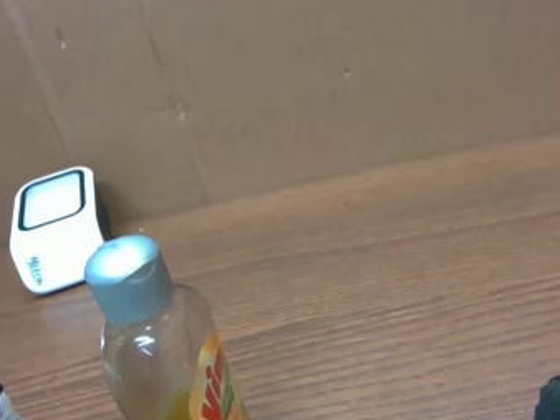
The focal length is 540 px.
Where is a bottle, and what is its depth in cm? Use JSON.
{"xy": [176, 394], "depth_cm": 22.2}
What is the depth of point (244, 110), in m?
0.61
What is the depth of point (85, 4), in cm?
56.4
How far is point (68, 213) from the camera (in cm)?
55.3
